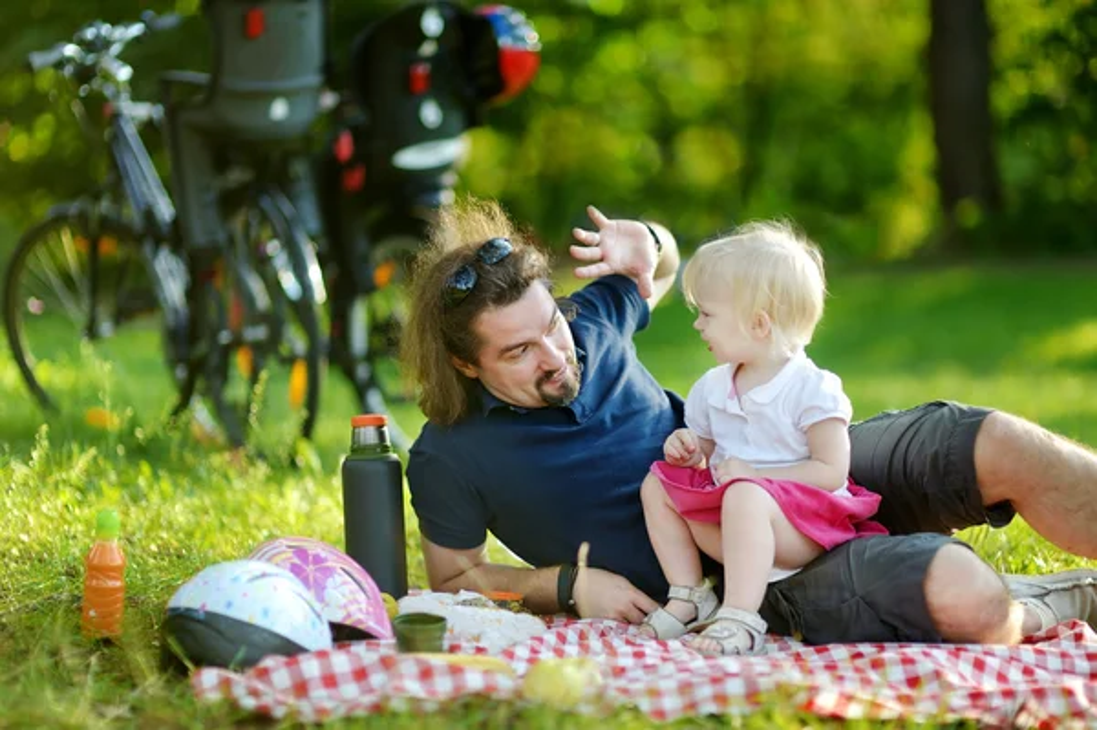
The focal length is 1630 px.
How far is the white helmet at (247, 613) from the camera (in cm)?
320.7
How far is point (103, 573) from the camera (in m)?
3.625
